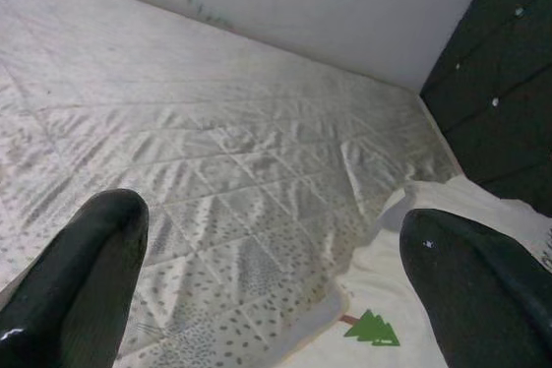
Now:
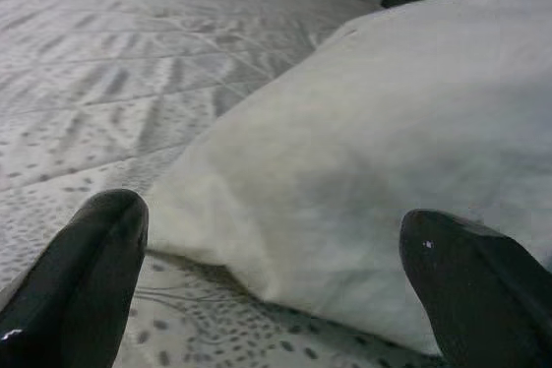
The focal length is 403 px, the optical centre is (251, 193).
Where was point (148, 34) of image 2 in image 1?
[193, 163]
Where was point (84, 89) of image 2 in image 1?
hidden
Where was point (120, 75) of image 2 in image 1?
[164, 226]
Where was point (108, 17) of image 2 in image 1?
[162, 139]
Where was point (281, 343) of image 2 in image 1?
out of view
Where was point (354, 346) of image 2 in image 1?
out of view
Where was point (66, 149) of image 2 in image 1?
hidden
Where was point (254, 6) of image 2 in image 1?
[295, 107]
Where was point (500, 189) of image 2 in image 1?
out of view
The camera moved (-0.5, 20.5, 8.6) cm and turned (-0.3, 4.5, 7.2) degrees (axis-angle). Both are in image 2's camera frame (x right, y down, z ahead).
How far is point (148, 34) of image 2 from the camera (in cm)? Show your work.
In image 1: (193, 163)
Lens distortion: small
Without the rotation = (193, 163) rotated by (0.3, -4.5, -7.2) degrees = (157, 170)
Parallax in y = 170 - 34 = 136 px
Pixels from centre = 170 - 193 = -23 px
Depth = (focal length · move down - pixels from centre · move ahead) / parallax = (403 · 20.5 - (-23) · 8.6) / 136 = (8261.5 - (-197.8)) / 136 = 8459.3 / 136 = 62.2 cm
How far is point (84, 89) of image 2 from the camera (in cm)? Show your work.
In image 1: hidden, so can't triangulate
Estimated depth ≈ 43.3 cm
